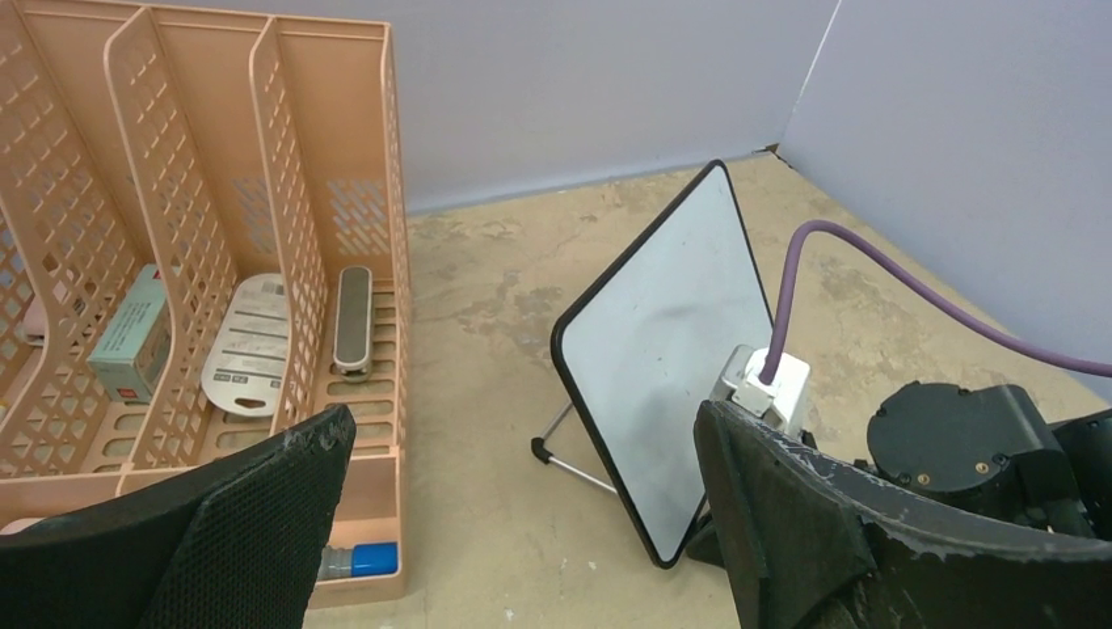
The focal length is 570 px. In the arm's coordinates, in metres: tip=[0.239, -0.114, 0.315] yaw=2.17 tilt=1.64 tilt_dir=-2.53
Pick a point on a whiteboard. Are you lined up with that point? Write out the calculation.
Whiteboard: pixel (647, 334)
Going straight down, the gripper lands: below the picture
Gap right in the picture ≈ 0.084 m
Gap up in the picture ≈ 0.183 m
Picture right, in the arm's axes = (cos(yaw), sin(yaw)) = (cos(2.17), sin(2.17)) = (-0.564, 0.826)
Picture up, in the arm's axes = (-sin(yaw), cos(yaw)) = (-0.826, -0.564)
Move = gap right × picture right + gap up × picture up = 0.084 × (-0.564, 0.826) + 0.183 × (-0.826, -0.564) = (-0.199, -0.034) m
Goal = tip + move = (0.239, -0.114) + (-0.199, -0.034) = (0.040, -0.148) m
Distance to move = √((-0.199)² + (-0.034)²) = 0.202 m
Lined up (within 0.02 m)? 0.202 ≥ 0.02, so no
